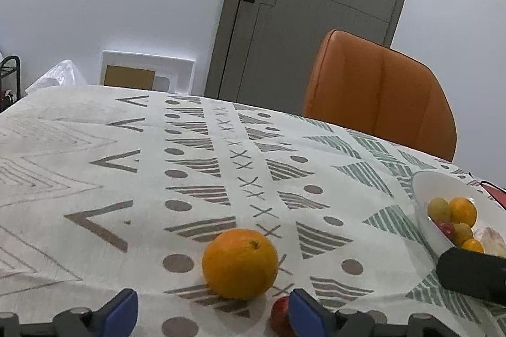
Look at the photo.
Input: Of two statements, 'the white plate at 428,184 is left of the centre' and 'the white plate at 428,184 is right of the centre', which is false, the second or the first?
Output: the first
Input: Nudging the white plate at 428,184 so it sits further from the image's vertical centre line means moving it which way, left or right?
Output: right
